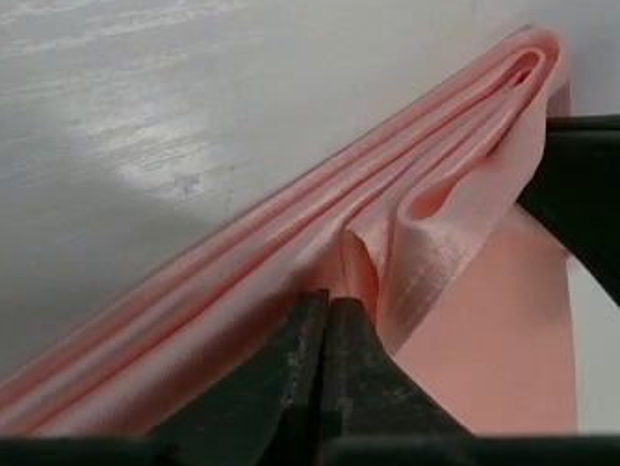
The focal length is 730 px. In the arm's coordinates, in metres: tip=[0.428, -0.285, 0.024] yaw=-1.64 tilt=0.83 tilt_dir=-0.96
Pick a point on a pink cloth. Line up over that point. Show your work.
Pink cloth: pixel (387, 221)
Where the gripper would land: (301, 289)
Gap right in the picture ≈ 0.013 m
Gap up in the picture ≈ 0.016 m
Picture right, in the arm's axes = (cos(yaw), sin(yaw)) = (cos(-1.64), sin(-1.64)) = (-0.069, -0.998)
Picture up, in the arm's axes = (-sin(yaw), cos(yaw)) = (0.998, -0.069)
Move = gap right * picture right + gap up * picture up = 0.013 * (-0.069, -0.998) + 0.016 * (0.998, -0.069) = (0.015, -0.014) m
Goal = tip + move = (0.428, -0.285) + (0.015, -0.014) = (0.443, -0.299) m
Length of the move = sqrt(0.015^2 + (-0.014)^2) = 0.021 m
Lined up to begin with (within 0.02 m)? 0.021 >= 0.02, so no
